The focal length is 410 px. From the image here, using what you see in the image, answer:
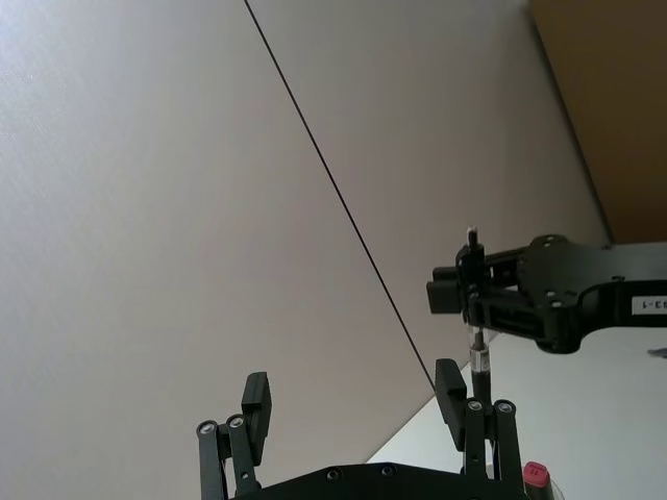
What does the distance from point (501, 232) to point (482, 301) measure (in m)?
0.576

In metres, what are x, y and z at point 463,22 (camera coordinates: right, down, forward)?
(0.231, -0.400, 0.734)

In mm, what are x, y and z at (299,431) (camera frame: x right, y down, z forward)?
(-45, 237, 515)

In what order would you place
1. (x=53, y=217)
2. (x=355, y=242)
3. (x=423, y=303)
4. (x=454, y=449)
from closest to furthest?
1. (x=53, y=217)
2. (x=454, y=449)
3. (x=355, y=242)
4. (x=423, y=303)

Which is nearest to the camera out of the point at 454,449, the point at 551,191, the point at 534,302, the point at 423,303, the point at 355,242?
the point at 534,302

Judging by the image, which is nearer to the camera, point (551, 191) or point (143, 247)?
point (143, 247)

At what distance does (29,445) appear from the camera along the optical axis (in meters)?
0.384

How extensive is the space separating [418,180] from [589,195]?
1.591 feet

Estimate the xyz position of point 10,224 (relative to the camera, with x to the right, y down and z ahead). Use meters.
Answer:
(-0.313, -0.019, 0.393)

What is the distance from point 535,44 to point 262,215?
0.703 metres

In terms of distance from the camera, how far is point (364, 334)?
0.577 metres

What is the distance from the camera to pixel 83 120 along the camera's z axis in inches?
16.95

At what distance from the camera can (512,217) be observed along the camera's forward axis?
0.757 m

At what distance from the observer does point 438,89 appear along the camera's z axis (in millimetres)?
691

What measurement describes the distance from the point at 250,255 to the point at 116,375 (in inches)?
7.60

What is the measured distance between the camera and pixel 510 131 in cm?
77.5

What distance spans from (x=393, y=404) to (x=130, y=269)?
0.395 meters

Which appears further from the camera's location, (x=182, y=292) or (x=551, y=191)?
(x=551, y=191)

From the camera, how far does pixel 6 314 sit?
0.385 metres

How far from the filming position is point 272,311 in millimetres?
514

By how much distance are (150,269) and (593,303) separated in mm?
414

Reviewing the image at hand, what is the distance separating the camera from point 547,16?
0.789 m
